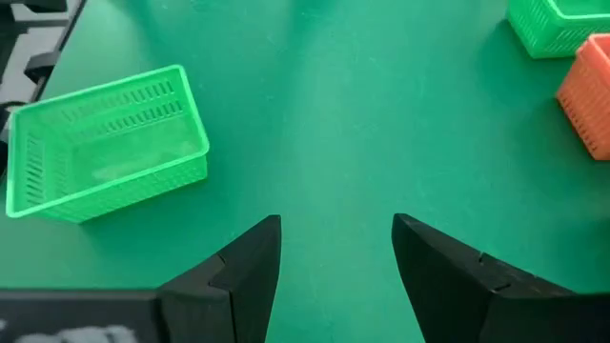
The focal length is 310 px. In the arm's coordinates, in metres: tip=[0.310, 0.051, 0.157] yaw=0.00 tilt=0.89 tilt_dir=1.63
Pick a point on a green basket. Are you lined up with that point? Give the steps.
Green basket: pixel (111, 146)
Where the gripper would land, going straight down: (331, 296)
Error right in the image ~ -0.223 m
Error up in the image ~ 0.143 m
Image right, in the arm's axes = (cos(yaw), sin(yaw)) = (cos(0.00), sin(0.00)) = (1.000, 0.000)
Image up, in the arm's axes = (-sin(yaw), cos(yaw)) = (0.000, 1.000)
Move = error right * image right + error up * image up = -0.223 * (1.000, 0.000) + 0.143 * (0.000, 1.000) = (-0.223, 0.143) m
Target = tip + move = (0.310, 0.051) + (-0.223, 0.143) = (0.087, 0.194) m
Distance to move = sqrt((-0.223)**2 + 0.143**2) = 0.265 m
Lined up (within 0.02 m)? 0.265 >= 0.02, so no
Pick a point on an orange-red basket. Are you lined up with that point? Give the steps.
Orange-red basket: pixel (583, 94)
Where the gripper would land, going straight down: (331, 296)
Error right in the image ~ 0.253 m
Error up in the image ~ 0.181 m
Image right, in the arm's axes = (cos(yaw), sin(yaw)) = (cos(0.00), sin(0.00)) = (1.000, 0.000)
Image up, in the arm's axes = (-sin(yaw), cos(yaw)) = (0.000, 1.000)
Move = error right * image right + error up * image up = 0.253 * (1.000, 0.000) + 0.181 * (0.000, 1.000) = (0.253, 0.181) m
Target = tip + move = (0.310, 0.051) + (0.253, 0.181) = (0.563, 0.232) m
Distance to move = sqrt(0.253**2 + 0.181**2) = 0.311 m
Lined up (within 0.02 m)? 0.311 >= 0.02, so no
